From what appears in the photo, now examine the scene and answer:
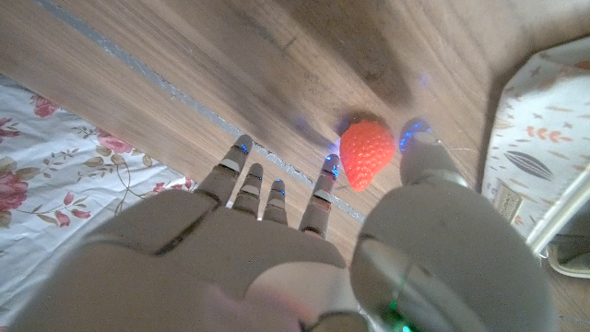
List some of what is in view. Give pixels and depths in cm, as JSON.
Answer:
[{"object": "strawberry", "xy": [366, 154], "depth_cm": 14.1}]

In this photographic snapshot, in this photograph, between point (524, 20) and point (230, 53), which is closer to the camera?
point (524, 20)

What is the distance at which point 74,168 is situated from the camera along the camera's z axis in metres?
0.35

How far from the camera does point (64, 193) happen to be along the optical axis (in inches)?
13.30

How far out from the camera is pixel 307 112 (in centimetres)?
17.5

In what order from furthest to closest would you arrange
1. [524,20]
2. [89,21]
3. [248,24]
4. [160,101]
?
[160,101], [89,21], [248,24], [524,20]

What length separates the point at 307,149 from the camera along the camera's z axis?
217 mm

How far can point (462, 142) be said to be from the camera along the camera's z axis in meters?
0.15

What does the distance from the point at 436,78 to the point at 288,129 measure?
12.1 centimetres

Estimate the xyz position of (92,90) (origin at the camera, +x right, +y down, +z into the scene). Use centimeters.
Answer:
(-26.8, -9.9, 26.9)

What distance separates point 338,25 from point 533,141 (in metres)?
0.12

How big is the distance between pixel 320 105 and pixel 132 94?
232 mm

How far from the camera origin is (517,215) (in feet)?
0.47

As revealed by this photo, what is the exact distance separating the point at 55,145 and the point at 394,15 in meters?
0.51

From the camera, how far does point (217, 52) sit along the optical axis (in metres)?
0.16

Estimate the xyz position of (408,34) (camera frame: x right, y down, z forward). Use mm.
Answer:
(58, -67, 108)

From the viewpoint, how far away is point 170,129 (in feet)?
0.93

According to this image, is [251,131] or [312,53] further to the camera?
[251,131]
